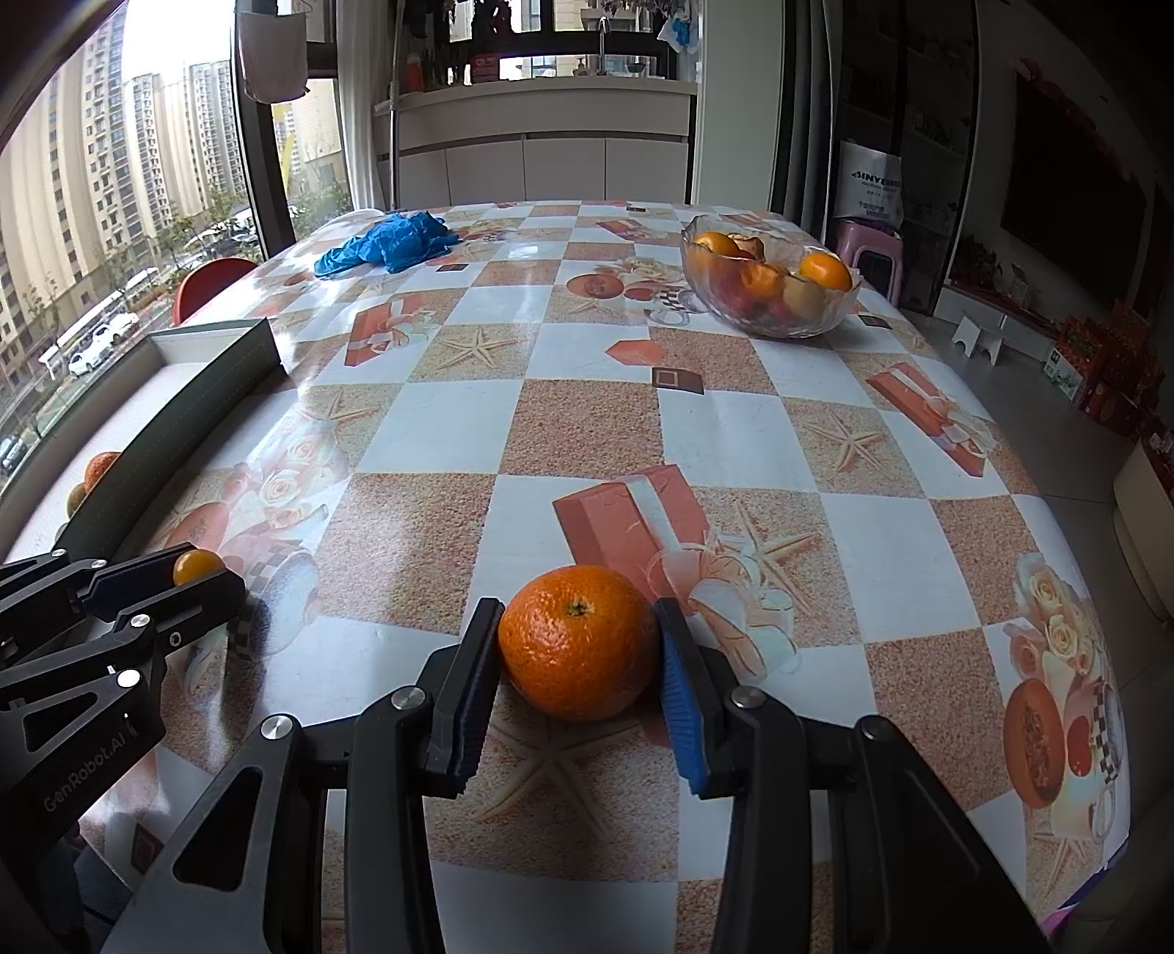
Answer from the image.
After rotating the image 360 degrees, does the larger orange at pixel (577, 634) appear to the left of the yellow fruit at pixel (825, 269)? -> yes
To grab the yellow fruit at pixel (825, 269), should the gripper move toward the right or left side of the image? -> right
With two side-by-side cameras at this spot, which would have the bigger pixel offset between views: the yellow fruit at pixel (825, 269) or the larger orange at pixel (577, 634)? -> the larger orange
